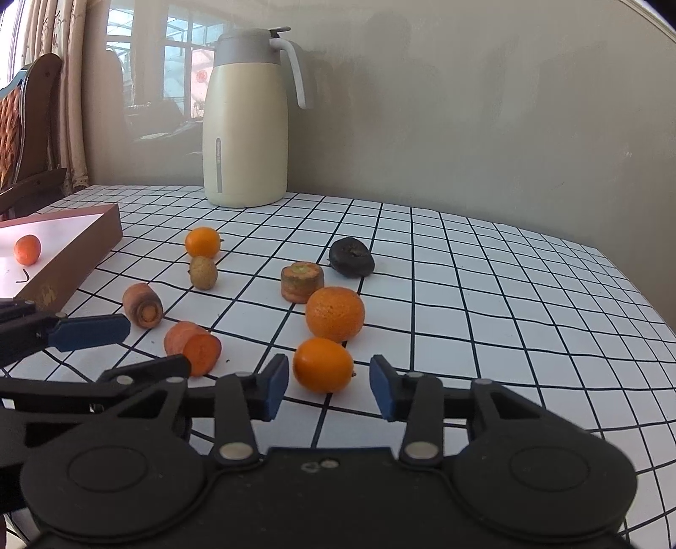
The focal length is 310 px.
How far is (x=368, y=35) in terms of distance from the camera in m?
0.391

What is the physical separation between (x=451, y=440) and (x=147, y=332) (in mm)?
217

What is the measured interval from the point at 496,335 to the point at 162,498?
25.0 cm

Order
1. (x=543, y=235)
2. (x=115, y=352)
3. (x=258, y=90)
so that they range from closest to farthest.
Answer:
(x=115, y=352) → (x=258, y=90) → (x=543, y=235)

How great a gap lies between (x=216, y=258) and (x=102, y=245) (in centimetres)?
14.8

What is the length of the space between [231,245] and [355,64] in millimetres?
362

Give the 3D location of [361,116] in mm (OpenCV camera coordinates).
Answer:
(49, -281, 466)

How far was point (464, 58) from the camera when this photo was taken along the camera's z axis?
1.226ft

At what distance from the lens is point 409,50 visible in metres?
0.391

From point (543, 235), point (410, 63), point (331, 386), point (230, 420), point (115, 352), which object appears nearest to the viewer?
point (230, 420)

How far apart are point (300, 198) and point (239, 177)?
0.375 ft

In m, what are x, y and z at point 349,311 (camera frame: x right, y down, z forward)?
(0.011, 0.016, 0.201)

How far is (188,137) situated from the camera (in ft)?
1.783

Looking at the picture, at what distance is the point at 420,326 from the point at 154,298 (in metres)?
0.202

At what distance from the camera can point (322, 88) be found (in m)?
0.454

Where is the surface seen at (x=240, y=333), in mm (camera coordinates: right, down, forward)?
(-65, 33, 217)

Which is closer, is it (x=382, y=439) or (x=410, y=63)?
(x=382, y=439)

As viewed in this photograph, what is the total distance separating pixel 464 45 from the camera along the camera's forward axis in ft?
1.188

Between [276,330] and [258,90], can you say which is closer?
[276,330]

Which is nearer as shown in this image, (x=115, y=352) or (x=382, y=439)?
(x=382, y=439)

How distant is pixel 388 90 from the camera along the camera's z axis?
1.423 feet

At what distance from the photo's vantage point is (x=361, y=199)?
535mm

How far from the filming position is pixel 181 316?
8.93 inches
